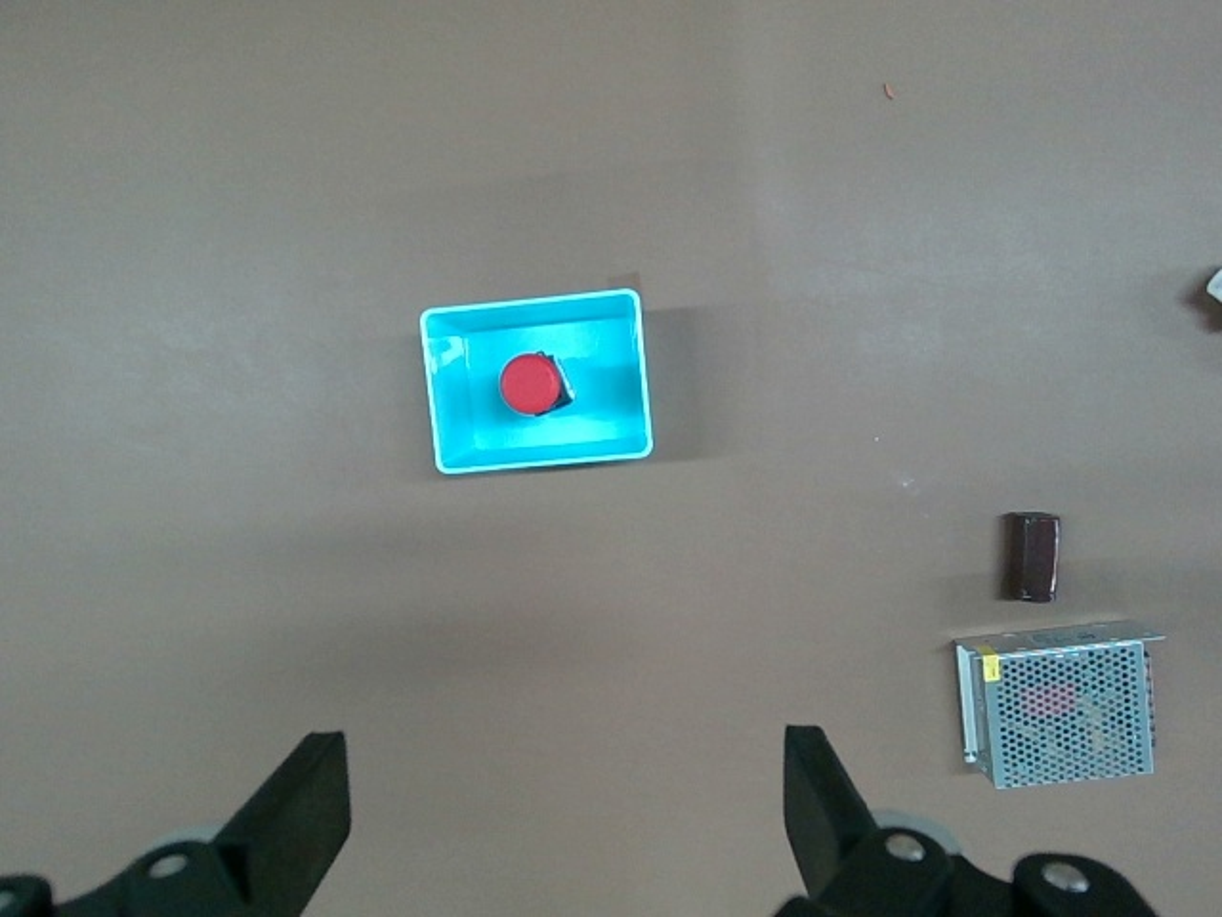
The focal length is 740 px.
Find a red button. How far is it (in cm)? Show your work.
Location: (531, 383)
Opposite edges: (503, 396), (561, 372)
Apparent span = √((561 - 503)² + (396 - 372)²) = 63 px
Real span ≈ 4.1 cm
Depth = focal length · real span / apparent span = 740 · 4.1 / 63 = 48.2 cm
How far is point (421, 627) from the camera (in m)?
0.581
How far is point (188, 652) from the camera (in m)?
0.595
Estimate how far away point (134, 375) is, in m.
0.575
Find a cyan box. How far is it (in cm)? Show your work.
Location: (442, 390)
Opposite edges: (428, 395), (645, 372)
Apparent span = √((645 - 428)² + (395 - 372)²) = 218 px
Real span ≈ 15.8 cm
Depth = focal length · real span / apparent span = 740 · 15.8 / 218 = 53.6 cm
